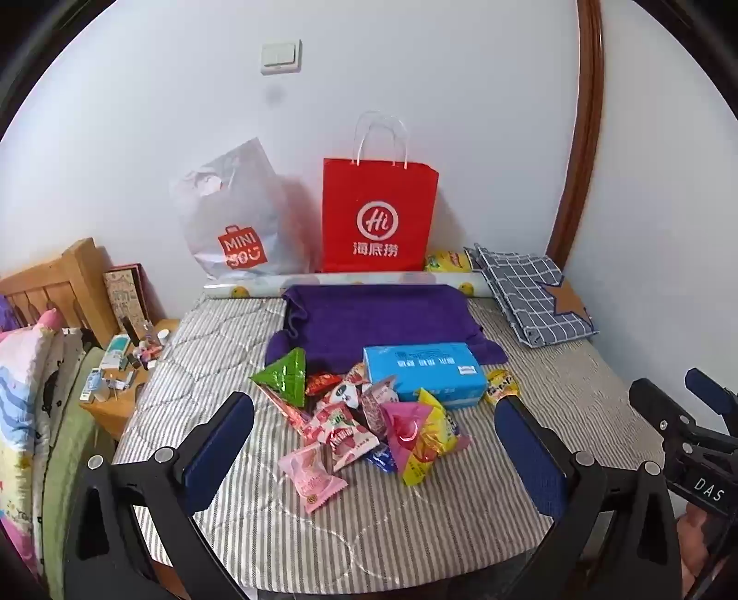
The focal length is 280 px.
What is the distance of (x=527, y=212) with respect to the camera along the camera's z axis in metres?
0.71

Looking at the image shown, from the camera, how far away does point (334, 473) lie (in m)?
0.30

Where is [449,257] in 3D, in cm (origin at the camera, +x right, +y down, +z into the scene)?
(18.9, -14.4, 69.3)

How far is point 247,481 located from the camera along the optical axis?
27.8 cm

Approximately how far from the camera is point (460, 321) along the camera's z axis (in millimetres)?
529

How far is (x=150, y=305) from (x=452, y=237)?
0.97 m

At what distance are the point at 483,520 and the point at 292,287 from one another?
51.0 centimetres

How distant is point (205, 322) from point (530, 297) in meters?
0.71

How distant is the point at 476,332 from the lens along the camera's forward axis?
484 millimetres

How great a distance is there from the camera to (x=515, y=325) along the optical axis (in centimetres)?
54.0

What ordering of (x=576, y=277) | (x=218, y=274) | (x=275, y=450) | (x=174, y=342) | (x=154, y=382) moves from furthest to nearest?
(x=576, y=277), (x=218, y=274), (x=174, y=342), (x=154, y=382), (x=275, y=450)

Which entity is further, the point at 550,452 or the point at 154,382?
the point at 154,382

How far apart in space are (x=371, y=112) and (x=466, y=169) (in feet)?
0.90

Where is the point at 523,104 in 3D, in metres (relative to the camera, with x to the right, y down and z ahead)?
(0.388, -0.547, 0.514)

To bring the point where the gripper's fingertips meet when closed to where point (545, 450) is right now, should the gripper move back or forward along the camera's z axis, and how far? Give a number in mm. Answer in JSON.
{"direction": "back", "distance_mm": 62}

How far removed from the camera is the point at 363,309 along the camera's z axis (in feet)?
1.85

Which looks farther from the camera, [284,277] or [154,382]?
[284,277]

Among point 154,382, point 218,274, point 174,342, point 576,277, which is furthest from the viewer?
point 576,277

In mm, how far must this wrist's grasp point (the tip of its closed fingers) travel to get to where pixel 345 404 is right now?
212

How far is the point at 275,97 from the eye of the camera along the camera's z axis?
46.5 cm

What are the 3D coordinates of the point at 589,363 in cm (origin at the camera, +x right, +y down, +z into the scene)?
(47.3, 11.0, 48.7)

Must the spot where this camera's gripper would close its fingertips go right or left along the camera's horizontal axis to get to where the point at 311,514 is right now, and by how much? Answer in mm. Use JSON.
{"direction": "left", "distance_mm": 72}

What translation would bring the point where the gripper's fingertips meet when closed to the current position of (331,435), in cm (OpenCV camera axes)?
(-5.0, 10.6, 17.3)

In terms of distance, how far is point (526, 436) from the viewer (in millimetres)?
80

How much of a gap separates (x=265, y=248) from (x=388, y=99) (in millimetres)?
431

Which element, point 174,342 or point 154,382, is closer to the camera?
point 154,382

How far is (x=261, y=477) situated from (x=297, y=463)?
0.06 m
